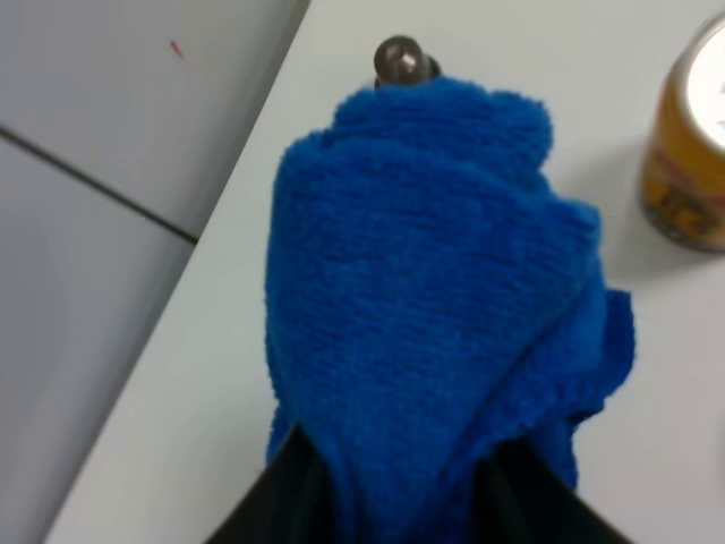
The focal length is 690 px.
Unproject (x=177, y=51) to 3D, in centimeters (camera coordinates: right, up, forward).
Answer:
(-9.5, 11.2, 35.9)

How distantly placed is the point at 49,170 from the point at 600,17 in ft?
0.862

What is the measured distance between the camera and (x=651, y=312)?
0.276 meters

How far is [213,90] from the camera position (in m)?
0.392

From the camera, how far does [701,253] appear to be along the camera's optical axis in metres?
0.272

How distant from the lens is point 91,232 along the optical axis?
1.170 ft

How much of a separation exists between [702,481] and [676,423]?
2.2cm

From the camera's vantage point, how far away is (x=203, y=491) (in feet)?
1.055

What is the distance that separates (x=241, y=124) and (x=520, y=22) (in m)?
0.178

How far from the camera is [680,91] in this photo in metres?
0.195

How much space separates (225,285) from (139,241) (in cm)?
6.7

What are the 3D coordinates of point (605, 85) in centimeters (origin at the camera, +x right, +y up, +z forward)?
(10.7, 8.0, 30.4)

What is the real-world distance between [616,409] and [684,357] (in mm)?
32

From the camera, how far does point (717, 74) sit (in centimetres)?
19.1

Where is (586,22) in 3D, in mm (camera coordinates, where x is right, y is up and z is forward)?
(102, 111, 315)

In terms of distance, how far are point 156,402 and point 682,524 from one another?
0.775ft

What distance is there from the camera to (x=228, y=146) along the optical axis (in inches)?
16.46

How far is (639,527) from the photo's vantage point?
0.255m
